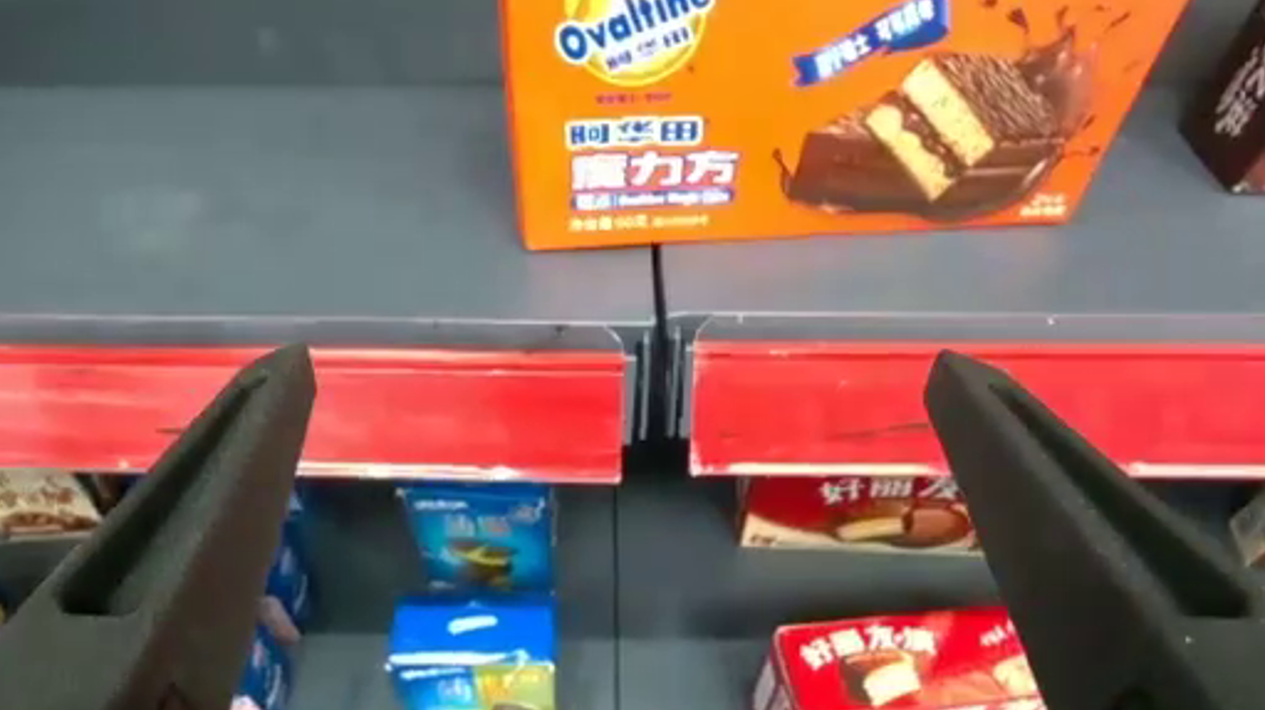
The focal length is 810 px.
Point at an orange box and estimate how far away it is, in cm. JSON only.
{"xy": [830, 90], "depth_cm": 22.0}
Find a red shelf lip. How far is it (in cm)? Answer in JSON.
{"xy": [449, 411], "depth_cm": 24.0}
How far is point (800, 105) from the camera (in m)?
0.222
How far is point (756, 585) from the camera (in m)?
0.619
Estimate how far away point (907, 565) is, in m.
0.623
